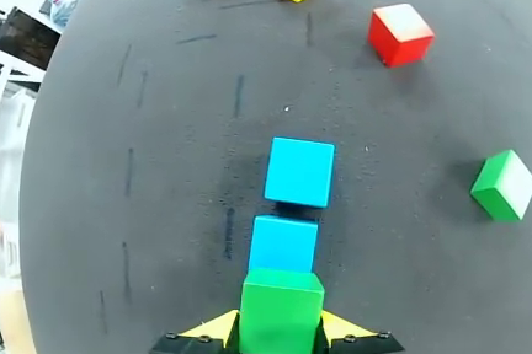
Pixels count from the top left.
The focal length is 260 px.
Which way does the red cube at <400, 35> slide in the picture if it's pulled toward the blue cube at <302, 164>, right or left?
left
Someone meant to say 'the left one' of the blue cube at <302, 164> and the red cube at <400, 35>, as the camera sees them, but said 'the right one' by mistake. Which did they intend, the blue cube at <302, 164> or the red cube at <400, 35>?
the blue cube
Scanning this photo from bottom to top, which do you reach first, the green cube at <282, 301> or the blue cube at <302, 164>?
the green cube
